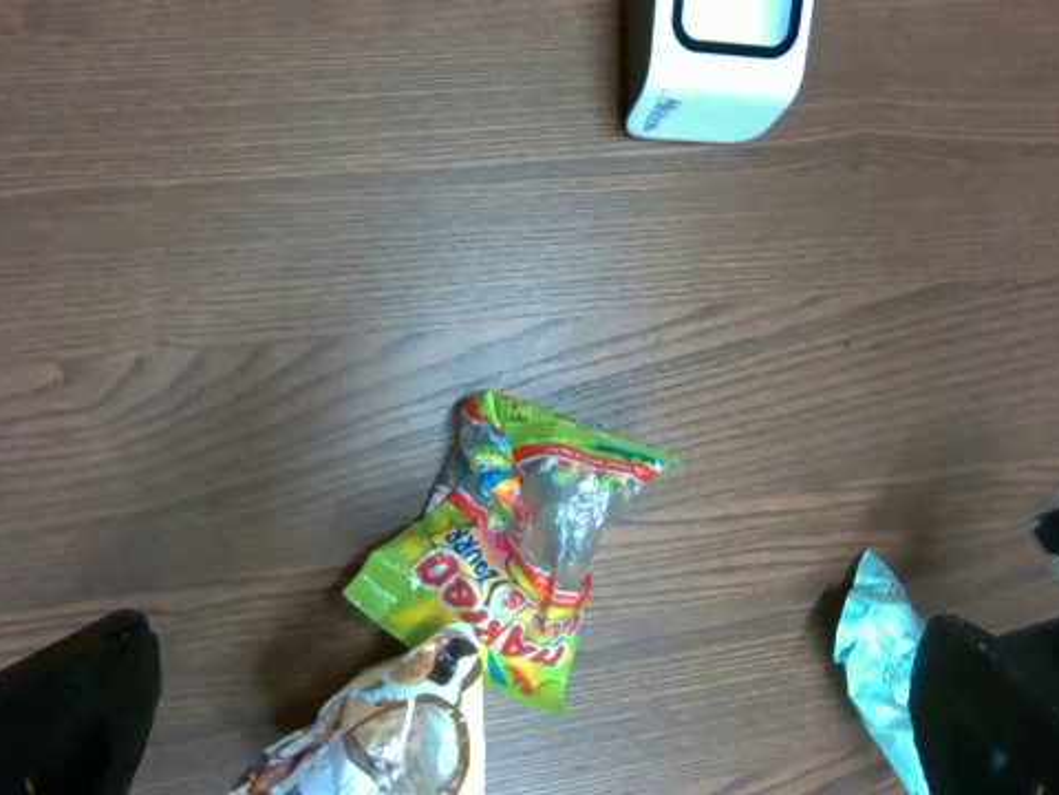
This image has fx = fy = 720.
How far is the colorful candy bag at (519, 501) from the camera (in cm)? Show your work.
Actual size ≈ 11.8 cm
Endpoints: (466, 622), (559, 415)
Apparent size = sqrt((559 - 466)^2 + (622 - 415)^2) = 227 px
Distance from the camera = focal length * actual size / apparent size = 720 * 11.8 / 227 = 37.4 cm
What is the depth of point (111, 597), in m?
0.37
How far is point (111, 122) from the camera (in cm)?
37.9
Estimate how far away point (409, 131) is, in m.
0.41
